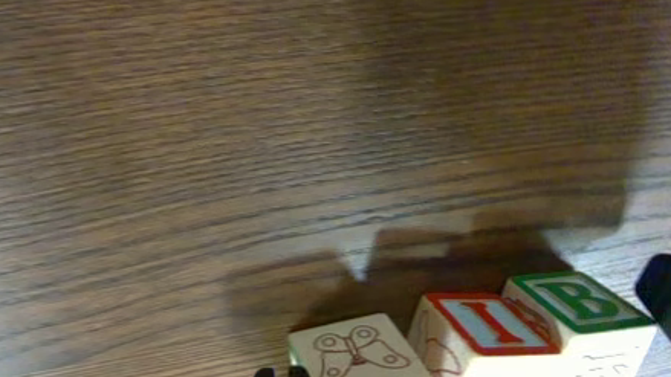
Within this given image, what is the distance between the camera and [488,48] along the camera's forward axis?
0.130 m

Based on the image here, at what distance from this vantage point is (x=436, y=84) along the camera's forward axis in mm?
129

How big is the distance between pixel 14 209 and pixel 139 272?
3.2 cm

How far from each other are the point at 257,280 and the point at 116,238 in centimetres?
3.9

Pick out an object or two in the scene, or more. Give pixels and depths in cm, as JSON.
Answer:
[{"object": "butterfly-print block", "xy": [352, 359], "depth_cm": 13.3}]

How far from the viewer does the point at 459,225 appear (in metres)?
0.150

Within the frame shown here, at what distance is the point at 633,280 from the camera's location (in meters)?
0.187

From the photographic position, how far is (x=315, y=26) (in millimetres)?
113

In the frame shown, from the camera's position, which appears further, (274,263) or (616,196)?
(616,196)

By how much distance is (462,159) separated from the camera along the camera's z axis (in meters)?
0.141

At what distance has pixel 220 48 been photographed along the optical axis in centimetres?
10.8

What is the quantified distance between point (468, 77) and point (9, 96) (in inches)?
4.20

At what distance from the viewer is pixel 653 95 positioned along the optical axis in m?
0.156

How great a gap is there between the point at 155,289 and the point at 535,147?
0.369 feet

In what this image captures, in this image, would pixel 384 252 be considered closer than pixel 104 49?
No

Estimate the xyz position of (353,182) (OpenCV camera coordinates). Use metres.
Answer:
(0.005, -0.001, 0.132)

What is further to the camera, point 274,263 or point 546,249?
point 546,249

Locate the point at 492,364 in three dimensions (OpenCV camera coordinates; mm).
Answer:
(41, 46, 132)
